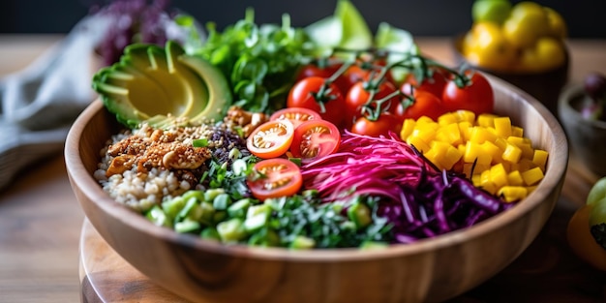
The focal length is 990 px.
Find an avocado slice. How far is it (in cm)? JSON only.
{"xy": [163, 86], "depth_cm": 61.4}
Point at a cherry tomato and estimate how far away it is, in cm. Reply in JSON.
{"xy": [313, 100], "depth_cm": 60.3}
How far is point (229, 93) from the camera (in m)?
0.61
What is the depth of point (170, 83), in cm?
61.5
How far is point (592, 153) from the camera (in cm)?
62.5
